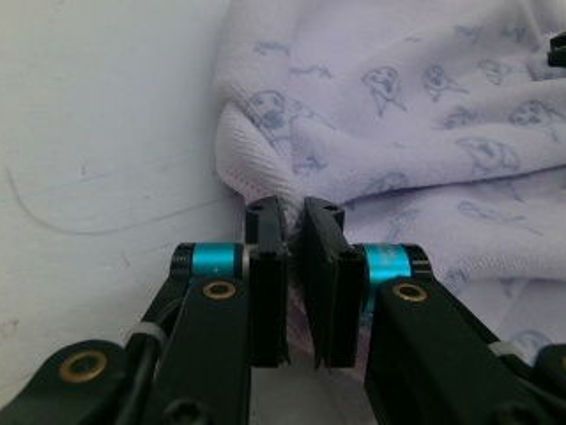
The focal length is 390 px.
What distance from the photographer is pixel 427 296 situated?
0.234ft

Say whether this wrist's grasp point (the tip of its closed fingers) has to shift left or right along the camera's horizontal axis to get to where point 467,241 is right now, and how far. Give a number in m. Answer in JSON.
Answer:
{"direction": "right", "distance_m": 0.059}

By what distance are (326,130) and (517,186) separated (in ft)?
0.294

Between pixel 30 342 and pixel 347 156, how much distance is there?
0.373 ft

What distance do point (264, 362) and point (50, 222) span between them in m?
0.083

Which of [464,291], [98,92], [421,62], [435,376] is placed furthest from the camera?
[421,62]

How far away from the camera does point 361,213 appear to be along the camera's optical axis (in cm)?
14.0

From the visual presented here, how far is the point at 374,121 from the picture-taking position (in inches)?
6.86

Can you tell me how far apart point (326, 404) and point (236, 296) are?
0.060m

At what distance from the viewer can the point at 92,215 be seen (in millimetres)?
122

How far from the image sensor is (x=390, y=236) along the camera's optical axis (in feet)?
0.427

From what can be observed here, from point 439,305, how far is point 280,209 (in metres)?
0.046

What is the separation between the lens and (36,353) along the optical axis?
9.6 cm

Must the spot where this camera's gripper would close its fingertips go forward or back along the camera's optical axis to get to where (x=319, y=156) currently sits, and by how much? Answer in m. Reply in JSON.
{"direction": "forward", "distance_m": 0.024}

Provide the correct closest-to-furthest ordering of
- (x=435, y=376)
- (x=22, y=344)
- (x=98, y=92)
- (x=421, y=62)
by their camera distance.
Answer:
(x=435, y=376)
(x=22, y=344)
(x=98, y=92)
(x=421, y=62)

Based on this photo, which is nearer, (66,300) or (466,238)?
(66,300)

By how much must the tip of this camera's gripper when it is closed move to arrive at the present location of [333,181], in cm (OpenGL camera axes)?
(1.6, 1.8, -1.9)

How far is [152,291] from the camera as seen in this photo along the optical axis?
0.113 m

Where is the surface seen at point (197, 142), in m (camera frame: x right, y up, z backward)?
(-0.035, 0.028, -0.152)

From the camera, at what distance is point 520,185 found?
0.174 meters

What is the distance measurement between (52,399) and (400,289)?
0.195ft

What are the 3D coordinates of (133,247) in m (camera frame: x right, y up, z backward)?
(-0.048, -0.011, -0.120)

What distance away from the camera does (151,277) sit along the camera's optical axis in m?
0.116

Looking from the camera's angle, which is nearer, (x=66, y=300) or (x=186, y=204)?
(x=66, y=300)

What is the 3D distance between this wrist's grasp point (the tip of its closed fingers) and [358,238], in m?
0.028

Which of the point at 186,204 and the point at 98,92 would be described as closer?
the point at 186,204

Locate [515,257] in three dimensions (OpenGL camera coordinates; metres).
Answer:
(0.074, -0.014, -0.128)
